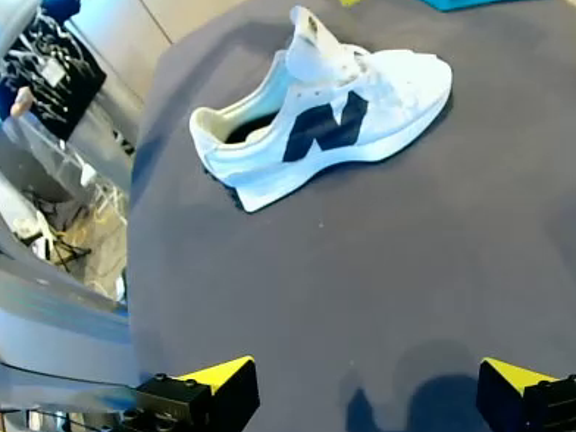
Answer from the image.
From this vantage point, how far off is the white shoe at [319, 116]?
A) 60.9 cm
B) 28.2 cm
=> B)
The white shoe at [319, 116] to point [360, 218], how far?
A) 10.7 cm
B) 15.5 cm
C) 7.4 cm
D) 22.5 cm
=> A)
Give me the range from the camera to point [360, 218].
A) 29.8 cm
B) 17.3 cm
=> A)
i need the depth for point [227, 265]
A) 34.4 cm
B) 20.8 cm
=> A)
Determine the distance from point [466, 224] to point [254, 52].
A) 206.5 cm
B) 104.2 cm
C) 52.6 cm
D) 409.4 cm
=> C)
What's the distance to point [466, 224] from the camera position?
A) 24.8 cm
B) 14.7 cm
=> A)
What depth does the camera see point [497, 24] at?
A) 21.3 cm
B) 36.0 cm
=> B)
